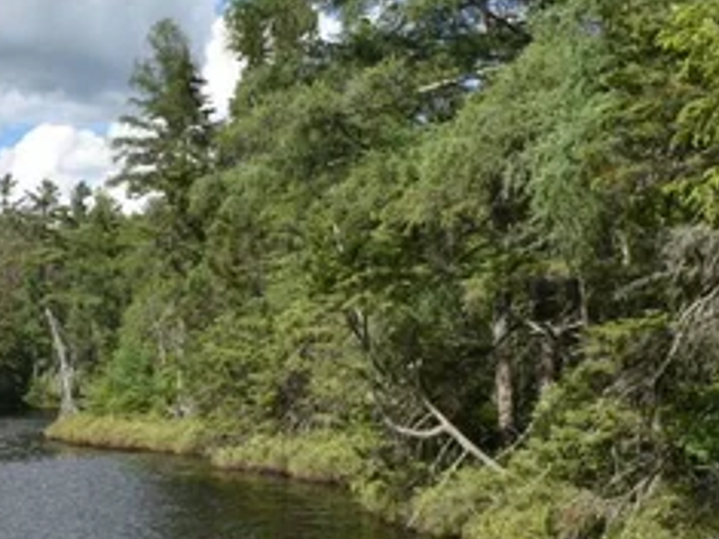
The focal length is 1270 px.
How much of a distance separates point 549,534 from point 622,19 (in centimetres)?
1053

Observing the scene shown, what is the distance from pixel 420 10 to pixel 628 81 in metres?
9.02

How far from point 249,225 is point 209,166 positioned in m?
6.67

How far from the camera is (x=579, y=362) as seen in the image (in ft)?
82.4

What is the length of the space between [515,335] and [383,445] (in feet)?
13.8

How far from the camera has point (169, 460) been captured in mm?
49207

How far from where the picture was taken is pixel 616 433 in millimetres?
22690

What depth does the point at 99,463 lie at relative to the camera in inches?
1869

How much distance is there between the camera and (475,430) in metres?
31.8

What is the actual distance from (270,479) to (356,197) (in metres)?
17.2

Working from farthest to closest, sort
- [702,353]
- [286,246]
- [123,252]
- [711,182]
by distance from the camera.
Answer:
[123,252] → [286,246] → [702,353] → [711,182]

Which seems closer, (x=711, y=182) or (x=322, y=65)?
(x=711, y=182)

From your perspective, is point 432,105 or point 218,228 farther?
point 218,228

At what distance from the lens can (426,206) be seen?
79.7ft

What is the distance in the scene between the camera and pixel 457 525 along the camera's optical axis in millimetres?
27340

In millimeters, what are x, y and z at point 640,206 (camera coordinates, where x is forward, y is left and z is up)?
(16717, -3402, 735)

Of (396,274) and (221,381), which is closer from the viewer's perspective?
(396,274)

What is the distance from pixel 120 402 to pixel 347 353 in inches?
1188

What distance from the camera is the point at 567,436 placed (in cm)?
2346

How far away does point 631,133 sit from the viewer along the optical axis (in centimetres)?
1690

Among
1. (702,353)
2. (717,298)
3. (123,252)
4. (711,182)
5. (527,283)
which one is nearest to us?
(711,182)

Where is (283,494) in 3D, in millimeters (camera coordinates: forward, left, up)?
(36828, 2203, -6542)

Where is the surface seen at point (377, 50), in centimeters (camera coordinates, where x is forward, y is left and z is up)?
(2789, -30, 459)
